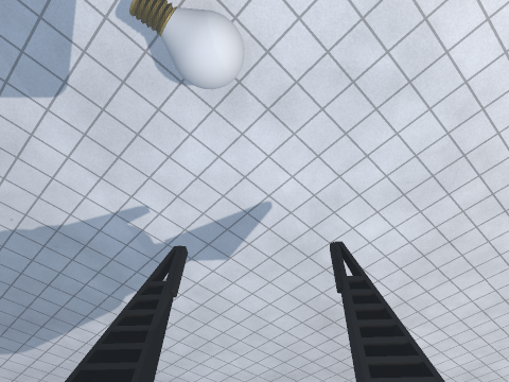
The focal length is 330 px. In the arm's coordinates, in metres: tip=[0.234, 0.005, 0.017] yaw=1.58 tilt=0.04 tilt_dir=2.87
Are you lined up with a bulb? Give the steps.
Bulb: pixel (195, 41)
Where the gripper would land: (260, 183)
Error right in the picture ≈ -0.017 m
Error up in the picture ≈ 0.076 m
Picture right, in the arm's axes = (cos(yaw), sin(yaw)) = (cos(1.58), sin(1.58)) = (-0.009, 1.000)
Picture up, in the arm's axes = (-sin(yaw), cos(yaw)) = (-1.000, -0.009)
Move = error right * picture right + error up * picture up = -0.017 * (-0.009, 1.000) + 0.076 * (-1.000, -0.009) = (-0.076, -0.018) m
New position = tip + move = (0.234, 0.005) + (-0.076, -0.018) = (0.158, -0.013) m
Distance to move = sqrt((-0.076)^2 + (-0.018)^2) = 0.078 m
Lined up (within 0.02 m)? 0.078 >= 0.02, so no
